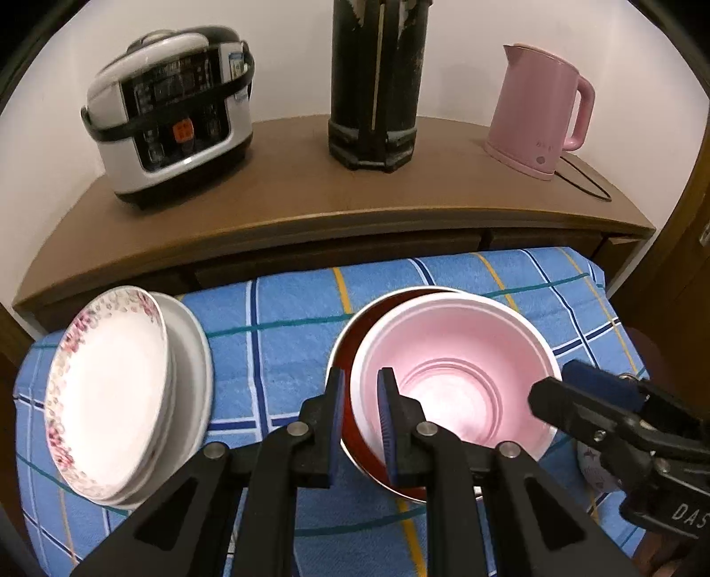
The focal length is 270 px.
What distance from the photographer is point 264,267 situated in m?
0.26

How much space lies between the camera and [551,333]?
0.721ft

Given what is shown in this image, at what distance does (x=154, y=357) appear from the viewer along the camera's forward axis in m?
0.17

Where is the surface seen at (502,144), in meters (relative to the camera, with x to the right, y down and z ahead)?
(0.242, -0.269, 0.348)

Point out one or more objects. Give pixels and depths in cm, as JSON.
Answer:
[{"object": "wooden sideboard", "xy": [311, 190], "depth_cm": 25.7}, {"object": "steel bowl", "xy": [344, 356], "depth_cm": 14.1}, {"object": "black thermos", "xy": [376, 83], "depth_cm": 20.0}, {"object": "pink kettle", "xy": [539, 105], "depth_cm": 26.3}, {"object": "blue checked cloth", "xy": [283, 349], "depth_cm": 19.9}, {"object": "rice cooker", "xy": [172, 120], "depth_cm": 17.2}]

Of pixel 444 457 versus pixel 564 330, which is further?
pixel 564 330

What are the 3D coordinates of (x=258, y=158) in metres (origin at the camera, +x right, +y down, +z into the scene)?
(-0.134, -0.199, 0.313)

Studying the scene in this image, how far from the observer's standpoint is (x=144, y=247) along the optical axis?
0.20 m

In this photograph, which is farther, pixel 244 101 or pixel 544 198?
pixel 544 198

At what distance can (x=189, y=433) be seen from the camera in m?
0.15

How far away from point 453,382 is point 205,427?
0.561ft

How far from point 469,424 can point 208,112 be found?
357 mm

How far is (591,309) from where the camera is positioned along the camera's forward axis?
242mm

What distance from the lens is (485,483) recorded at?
0.07 m

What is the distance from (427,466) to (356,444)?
0.06 meters

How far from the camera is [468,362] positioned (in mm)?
168

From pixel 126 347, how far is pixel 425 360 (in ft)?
0.80

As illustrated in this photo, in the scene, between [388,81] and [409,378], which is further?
[388,81]
